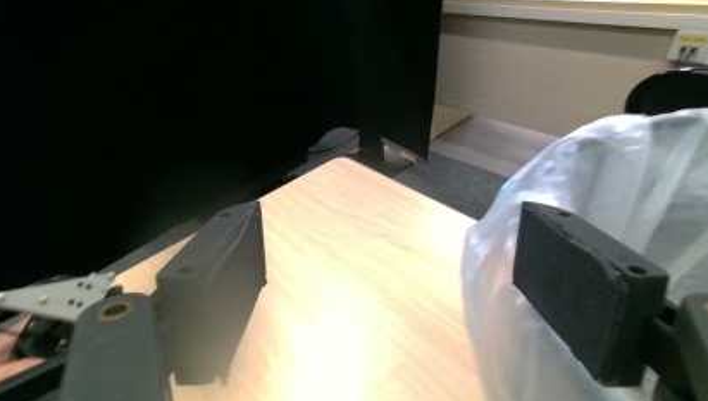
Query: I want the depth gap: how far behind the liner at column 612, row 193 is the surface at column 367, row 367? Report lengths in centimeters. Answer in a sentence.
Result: It's 18.9 centimeters deeper.
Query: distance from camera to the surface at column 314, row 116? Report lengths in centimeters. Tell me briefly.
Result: 173.7 centimeters.
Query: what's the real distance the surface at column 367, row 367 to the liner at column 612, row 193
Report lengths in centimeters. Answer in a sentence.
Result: They're about 29.0 centimeters apart.
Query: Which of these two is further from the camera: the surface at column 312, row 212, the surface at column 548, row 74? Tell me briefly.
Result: Probably the surface at column 548, row 74.
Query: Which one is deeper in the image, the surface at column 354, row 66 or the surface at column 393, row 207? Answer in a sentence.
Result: The surface at column 354, row 66 sits farther back.
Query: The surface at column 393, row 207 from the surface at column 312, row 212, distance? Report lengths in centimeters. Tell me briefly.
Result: About 13.3 centimeters apart.
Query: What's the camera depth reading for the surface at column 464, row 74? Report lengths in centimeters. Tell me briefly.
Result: Close to 176.0 centimeters.
